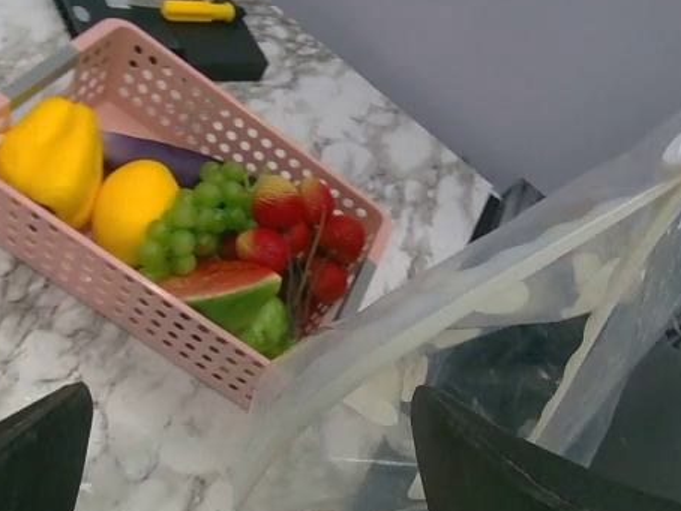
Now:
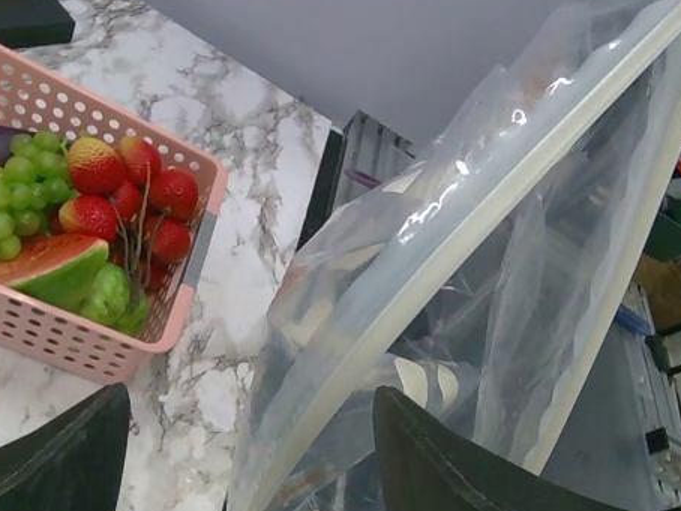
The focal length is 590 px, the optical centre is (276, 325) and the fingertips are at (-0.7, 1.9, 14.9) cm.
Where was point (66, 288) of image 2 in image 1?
[234, 312]
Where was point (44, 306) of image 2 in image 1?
[209, 324]
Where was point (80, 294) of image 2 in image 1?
[244, 320]
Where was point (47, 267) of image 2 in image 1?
[221, 290]
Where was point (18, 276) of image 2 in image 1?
[193, 293]
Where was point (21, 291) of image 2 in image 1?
[192, 306]
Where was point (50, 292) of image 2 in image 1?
[217, 313]
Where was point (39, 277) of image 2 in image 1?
[213, 298]
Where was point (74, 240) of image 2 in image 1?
[247, 268]
